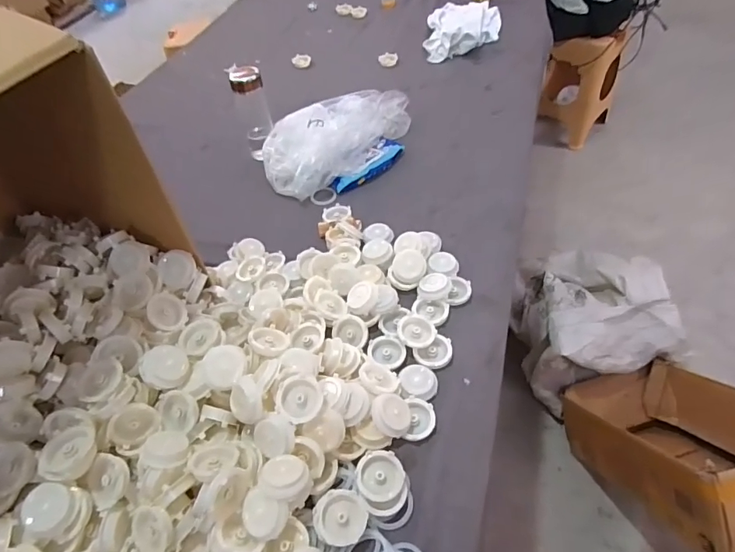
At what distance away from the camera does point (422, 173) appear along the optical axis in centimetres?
103.5

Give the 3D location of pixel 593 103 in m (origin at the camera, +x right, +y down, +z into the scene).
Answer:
(1.077, -0.821, 2.212)

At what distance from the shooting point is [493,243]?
862 millimetres

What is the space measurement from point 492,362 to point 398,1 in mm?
1643

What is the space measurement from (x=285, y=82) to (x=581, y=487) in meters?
1.450

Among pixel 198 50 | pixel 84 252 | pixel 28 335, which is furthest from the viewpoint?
pixel 198 50

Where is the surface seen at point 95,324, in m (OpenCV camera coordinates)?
(-0.370, 0.066, 0.614)

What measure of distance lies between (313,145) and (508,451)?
98.7 cm

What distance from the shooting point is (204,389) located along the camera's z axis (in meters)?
0.603

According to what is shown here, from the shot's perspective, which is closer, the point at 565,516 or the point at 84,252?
the point at 84,252

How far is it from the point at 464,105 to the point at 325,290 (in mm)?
728

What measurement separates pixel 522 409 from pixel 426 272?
2.487ft

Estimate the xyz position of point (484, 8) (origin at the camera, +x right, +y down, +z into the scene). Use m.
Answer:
(0.404, -0.920, 1.594)

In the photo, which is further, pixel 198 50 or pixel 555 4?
pixel 555 4

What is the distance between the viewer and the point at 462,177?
1.002 m

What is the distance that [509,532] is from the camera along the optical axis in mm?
1205

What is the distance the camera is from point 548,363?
1172mm

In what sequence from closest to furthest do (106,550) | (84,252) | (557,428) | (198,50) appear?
(106,550), (84,252), (557,428), (198,50)

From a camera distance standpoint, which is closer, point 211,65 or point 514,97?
point 514,97

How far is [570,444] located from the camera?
1.301m

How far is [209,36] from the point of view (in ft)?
5.340

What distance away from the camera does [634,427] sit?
129.6cm

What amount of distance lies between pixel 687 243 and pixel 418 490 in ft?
6.719
